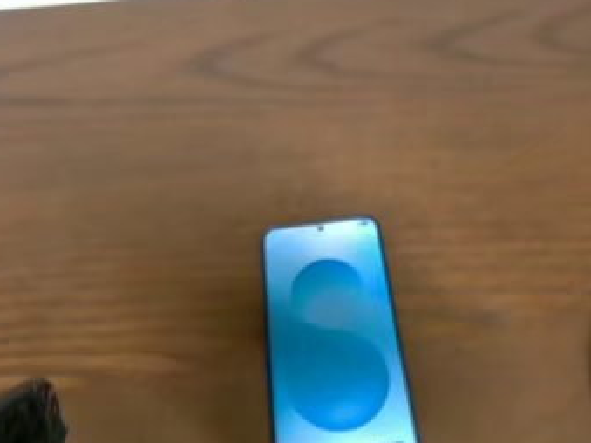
What's the camera's distance to point (536,124)?
(A) 40.9 cm
(B) 20.3 cm
(A)

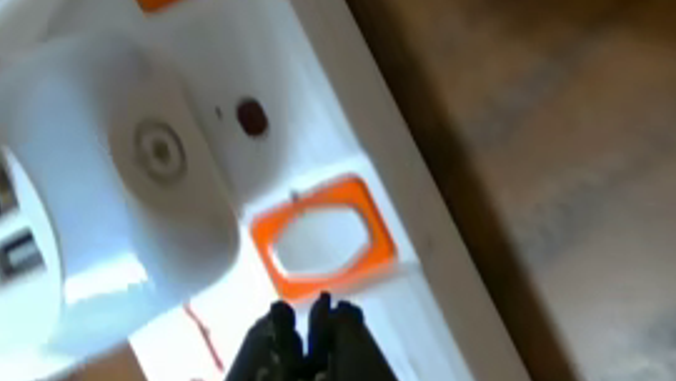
What's the camera's distance to point (409,234)?
(A) 13.5 cm
(B) 25.8 cm
(C) 7.1 cm
(D) 49.1 cm
(A)

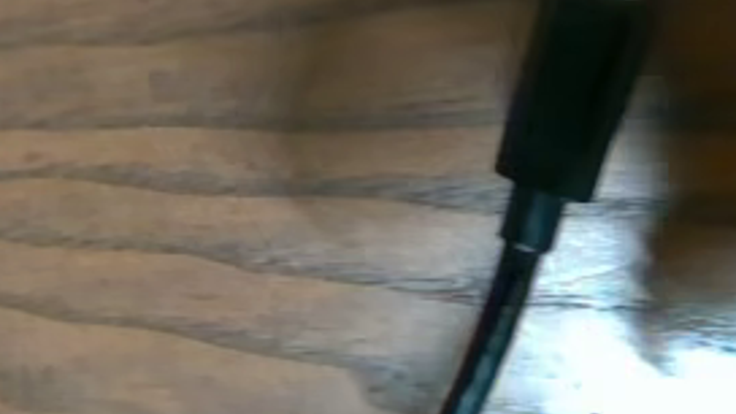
What's the camera's distance to point (323,207)?
(A) 4.1 cm
(B) 12.3 cm
(C) 7.1 cm
(B)

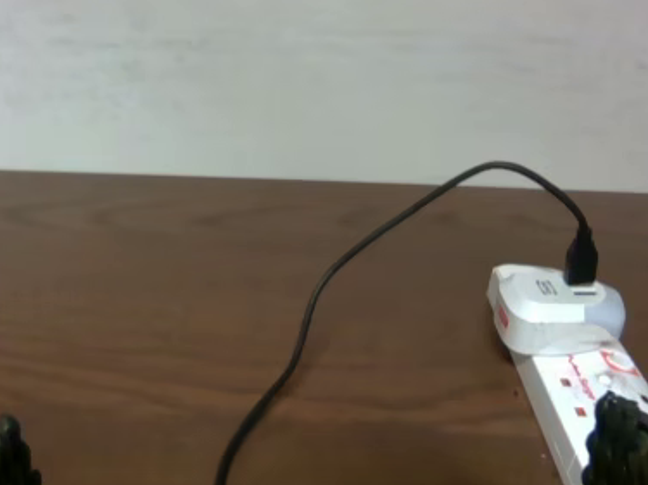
What's the camera's distance to point (310,306)?
(A) 77.3 cm
(B) 22.1 cm
(C) 41.3 cm
(C)

